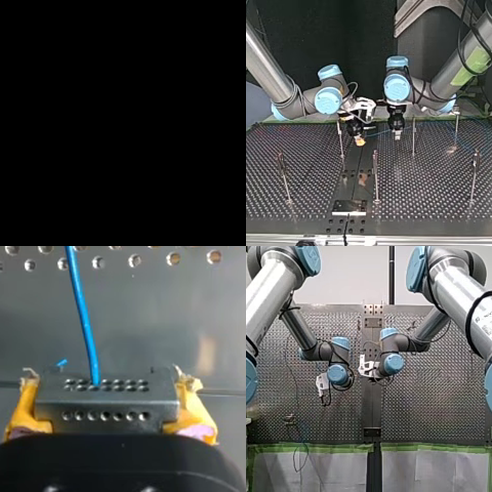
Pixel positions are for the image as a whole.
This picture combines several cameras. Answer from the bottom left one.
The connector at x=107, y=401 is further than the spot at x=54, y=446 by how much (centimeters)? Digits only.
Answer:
3.1
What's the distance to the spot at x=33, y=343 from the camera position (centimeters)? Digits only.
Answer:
23.1
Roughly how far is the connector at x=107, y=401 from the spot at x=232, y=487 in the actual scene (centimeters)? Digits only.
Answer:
4.8
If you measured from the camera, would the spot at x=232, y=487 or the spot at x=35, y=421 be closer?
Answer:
spot at x=232, y=487
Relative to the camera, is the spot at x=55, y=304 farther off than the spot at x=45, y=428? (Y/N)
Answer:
Y.
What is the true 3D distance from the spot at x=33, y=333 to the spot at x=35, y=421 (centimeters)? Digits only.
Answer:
12.1
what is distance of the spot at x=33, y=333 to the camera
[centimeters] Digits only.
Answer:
23.0
